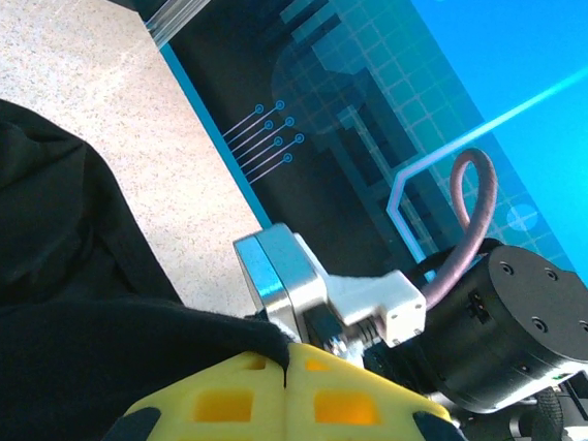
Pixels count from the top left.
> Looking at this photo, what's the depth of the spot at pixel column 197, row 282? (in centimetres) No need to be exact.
It's 52 centimetres away.
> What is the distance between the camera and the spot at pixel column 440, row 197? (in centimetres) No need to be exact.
Somewhere near 69 centimetres.
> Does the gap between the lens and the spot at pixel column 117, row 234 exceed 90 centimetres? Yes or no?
No.
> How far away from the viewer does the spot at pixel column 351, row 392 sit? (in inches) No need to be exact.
About 3 inches from the camera.
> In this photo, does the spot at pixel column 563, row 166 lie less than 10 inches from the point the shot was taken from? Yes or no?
No.
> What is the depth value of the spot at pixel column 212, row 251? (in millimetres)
Looks like 576 millimetres.
